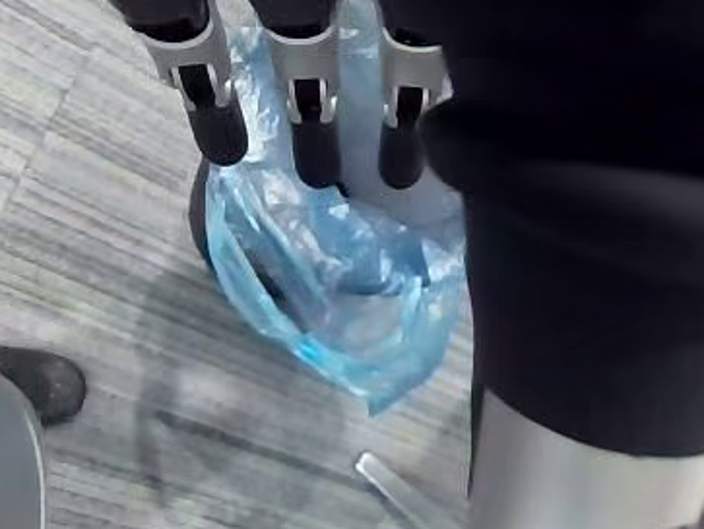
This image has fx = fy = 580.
Operator: Are the camera and the spot at 200,276 separated by more than 30 centimeters?
Robot: yes
Operator: Can you tell if the spot at 427,458 is closer to the camera than the spot at 476,367?
Robot: no
Operator: Tell me the distance between the camera and the spot at 189,86. Tell me briefly.
Robot: Depth: 15.6 centimeters.
Operator: Let me know the depth of the spot at 317,146. Tell me briefly.
Robot: Estimated at 18.9 centimeters.
Operator: Tell me the distance between the camera and the spot at 72,440. Tell me briefly.
Robot: That's 54.4 centimeters.
Operator: What's the camera depth reading for the spot at 237,361? Tell me briefly.
Robot: The camera is 59.9 centimeters from the spot at 237,361.
Operator: The spot at 476,367 to the spot at 200,276, how far? Tell me briefly.
Robot: About 54.4 centimeters.
Operator: Based on this photo, what's the distance between the spot at 189,86 and the spot at 427,458? Tell me briefly.
Robot: About 58.8 centimeters, straight-line.
